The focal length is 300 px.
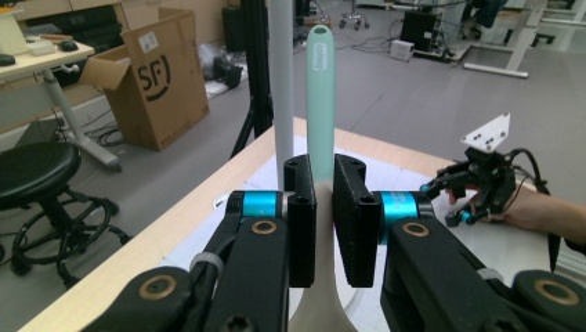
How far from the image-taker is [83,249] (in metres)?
1.197

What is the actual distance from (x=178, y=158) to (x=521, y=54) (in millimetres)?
2923

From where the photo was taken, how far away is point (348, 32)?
3.727m

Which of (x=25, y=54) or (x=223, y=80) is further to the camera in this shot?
(x=223, y=80)

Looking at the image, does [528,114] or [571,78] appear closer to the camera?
[528,114]

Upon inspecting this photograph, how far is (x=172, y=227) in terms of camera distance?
51.4 cm

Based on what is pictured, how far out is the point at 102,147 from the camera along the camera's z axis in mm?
1700

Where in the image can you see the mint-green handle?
(321, 97)

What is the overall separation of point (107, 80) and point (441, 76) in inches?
99.68

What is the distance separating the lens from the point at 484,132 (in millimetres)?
439

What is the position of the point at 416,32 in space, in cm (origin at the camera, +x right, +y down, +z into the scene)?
(118.1, -127.8, 285.4)

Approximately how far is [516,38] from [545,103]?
1.400 m

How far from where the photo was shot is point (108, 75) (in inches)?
57.21

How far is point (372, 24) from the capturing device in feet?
13.108

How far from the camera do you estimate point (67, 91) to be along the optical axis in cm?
217.0

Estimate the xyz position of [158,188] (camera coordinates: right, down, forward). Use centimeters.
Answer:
(-68.6, 11.5, 151.9)

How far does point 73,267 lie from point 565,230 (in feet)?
4.844

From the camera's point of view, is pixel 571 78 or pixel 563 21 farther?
pixel 563 21
